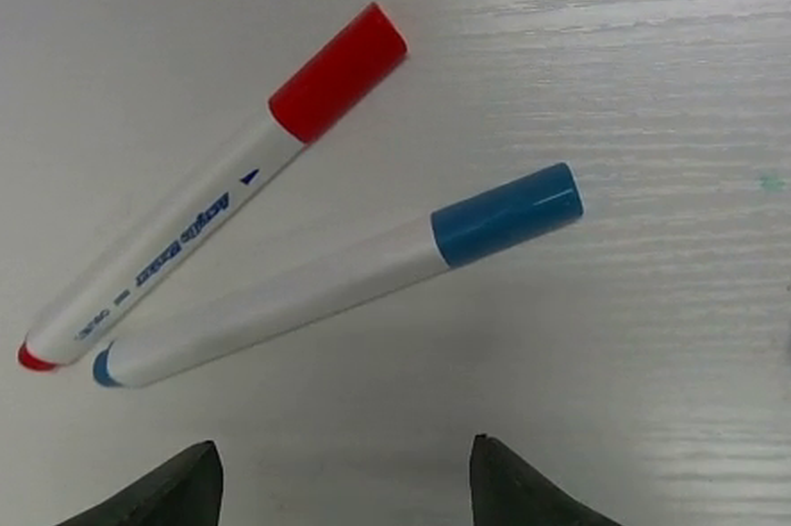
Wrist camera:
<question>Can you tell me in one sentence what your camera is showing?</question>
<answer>It shows two white markers, one with a red cap and one with a blue cap, lying on a pale surface.</answer>
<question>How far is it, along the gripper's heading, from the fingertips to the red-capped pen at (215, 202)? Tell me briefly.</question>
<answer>53 mm more.</answer>
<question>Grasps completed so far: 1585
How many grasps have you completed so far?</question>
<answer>I have completed 1585 grasps so far.</answer>
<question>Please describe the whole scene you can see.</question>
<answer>Two capped markers lie at an angle on a pale, grained surface, one with a red cap and the other with a blue cap. The red one has dark blue printing on its white barrel, and there is a faint green mark on the surface at the right. The two dark tips of my gripper show at the bottom edge.</answer>
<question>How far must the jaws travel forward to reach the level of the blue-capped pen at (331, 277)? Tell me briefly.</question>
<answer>It's 40 mm.</answer>
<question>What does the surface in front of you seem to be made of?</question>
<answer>It looks like pale wood or a wood-grain laminate.</answer>
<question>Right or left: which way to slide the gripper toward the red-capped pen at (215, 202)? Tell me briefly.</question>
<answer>Going by the photo, left.</answer>
